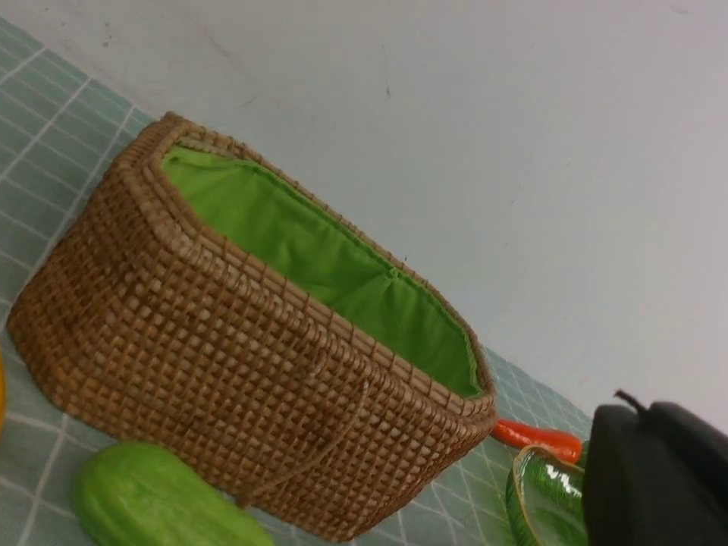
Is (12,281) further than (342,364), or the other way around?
(12,281)

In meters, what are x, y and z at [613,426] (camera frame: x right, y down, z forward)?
(0.038, 0.023, 0.104)

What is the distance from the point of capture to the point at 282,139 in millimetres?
767

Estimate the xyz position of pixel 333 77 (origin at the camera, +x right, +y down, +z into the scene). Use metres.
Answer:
(-0.033, -0.209, 0.737)

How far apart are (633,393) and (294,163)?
588 mm

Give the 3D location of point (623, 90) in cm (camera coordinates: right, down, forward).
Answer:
(28.6, -20.1, 75.6)

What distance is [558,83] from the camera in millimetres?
750

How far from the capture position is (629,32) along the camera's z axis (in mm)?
722

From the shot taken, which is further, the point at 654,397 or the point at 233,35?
the point at 654,397

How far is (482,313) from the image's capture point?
898 mm

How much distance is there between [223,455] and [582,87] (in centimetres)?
58.4

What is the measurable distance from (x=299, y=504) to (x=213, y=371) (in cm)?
10.2

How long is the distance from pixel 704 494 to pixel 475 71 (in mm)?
705

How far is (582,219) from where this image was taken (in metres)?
0.839

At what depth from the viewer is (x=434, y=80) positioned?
74.5 centimetres

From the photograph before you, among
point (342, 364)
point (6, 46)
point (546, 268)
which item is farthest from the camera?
point (546, 268)

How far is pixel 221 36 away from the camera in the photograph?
28.02 inches

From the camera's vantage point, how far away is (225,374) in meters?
0.335

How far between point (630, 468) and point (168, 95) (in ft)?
2.372

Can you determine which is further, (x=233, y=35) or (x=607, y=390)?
(x=607, y=390)

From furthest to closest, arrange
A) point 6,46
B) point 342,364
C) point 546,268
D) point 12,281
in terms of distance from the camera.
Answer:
point 546,268 → point 6,46 → point 12,281 → point 342,364

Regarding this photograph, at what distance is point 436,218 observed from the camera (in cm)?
82.6

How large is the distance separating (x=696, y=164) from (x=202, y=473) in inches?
27.19
